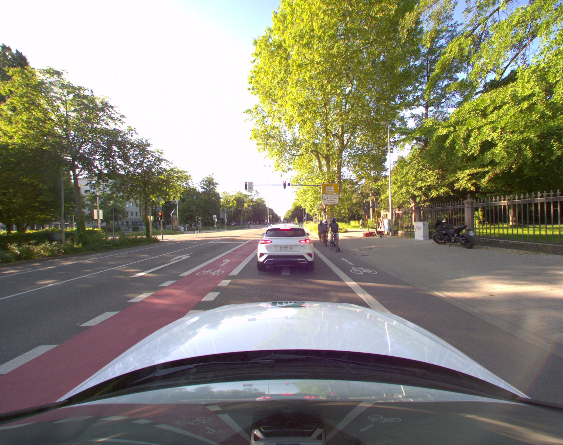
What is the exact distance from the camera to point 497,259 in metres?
6.51

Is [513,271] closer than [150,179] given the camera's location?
Yes

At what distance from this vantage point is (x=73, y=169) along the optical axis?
12.5 m

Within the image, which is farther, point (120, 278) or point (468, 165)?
point (468, 165)

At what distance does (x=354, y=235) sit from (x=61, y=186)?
1130 inches

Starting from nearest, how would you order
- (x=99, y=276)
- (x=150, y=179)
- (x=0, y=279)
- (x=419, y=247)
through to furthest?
(x=99, y=276) → (x=0, y=279) → (x=419, y=247) → (x=150, y=179)

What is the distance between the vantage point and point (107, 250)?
49.4 ft

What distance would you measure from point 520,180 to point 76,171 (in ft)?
114

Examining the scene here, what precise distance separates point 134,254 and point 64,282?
6095mm

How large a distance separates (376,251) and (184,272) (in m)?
8.31

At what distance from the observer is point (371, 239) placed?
14.4 m

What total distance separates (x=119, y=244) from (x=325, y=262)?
54.5 feet

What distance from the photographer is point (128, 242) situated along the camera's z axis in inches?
687

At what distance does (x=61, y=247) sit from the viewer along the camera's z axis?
13.1m

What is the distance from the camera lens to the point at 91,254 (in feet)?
43.4

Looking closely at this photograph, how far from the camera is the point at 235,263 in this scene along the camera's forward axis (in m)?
8.05

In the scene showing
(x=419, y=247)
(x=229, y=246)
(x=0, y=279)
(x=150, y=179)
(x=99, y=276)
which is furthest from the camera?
(x=150, y=179)

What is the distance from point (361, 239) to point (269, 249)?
1116cm

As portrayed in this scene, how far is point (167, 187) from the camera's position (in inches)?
864

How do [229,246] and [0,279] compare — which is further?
[229,246]

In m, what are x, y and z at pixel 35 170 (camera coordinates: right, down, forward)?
(-17.24, -3.45, 14.53)

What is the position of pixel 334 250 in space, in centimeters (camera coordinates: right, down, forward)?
(260, 153, 1114)

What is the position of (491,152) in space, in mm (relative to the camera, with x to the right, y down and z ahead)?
(7388, -2422, 7557)
